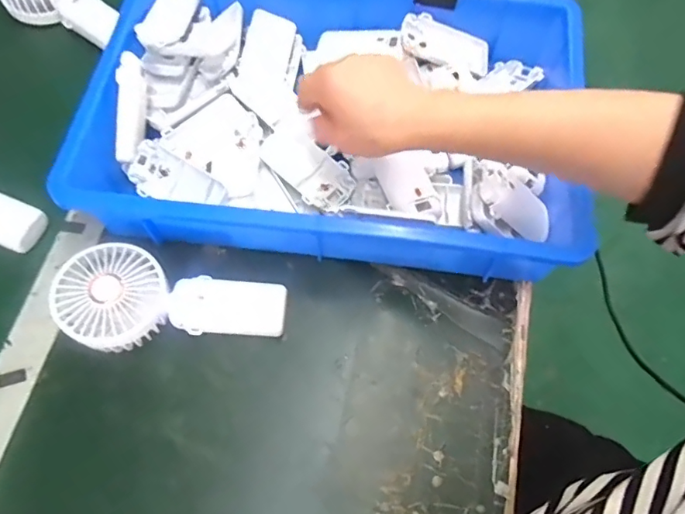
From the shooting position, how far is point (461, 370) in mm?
406

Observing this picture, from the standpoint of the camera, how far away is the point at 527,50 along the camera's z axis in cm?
53.2

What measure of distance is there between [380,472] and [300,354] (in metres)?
0.117

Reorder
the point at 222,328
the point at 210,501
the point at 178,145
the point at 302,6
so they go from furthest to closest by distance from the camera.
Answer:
the point at 302,6 → the point at 178,145 → the point at 222,328 → the point at 210,501

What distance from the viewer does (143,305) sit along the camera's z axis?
399mm

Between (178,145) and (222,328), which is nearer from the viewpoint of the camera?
(222,328)

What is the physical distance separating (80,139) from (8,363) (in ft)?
0.643

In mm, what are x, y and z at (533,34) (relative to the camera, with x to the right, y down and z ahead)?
(194, -221, 519)

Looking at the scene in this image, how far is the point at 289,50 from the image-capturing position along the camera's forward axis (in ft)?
1.783

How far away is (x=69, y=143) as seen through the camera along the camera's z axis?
421 millimetres

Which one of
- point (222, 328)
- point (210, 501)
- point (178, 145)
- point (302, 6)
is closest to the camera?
point (210, 501)

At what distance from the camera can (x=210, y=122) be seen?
50.1 cm

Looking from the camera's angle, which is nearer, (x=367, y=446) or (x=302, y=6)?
(x=367, y=446)

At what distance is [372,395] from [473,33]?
15.24 inches

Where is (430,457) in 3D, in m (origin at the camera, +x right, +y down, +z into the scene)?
(0.070, 0.160, 0.377)

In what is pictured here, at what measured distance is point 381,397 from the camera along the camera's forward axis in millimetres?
399

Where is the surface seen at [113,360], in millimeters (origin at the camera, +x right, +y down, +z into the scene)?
(-187, 86, 405)

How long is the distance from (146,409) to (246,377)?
0.082 m

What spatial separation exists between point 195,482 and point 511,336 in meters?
0.284

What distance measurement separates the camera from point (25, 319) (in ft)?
1.445

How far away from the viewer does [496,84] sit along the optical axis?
52.5 centimetres

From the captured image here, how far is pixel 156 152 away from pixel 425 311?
0.283 metres
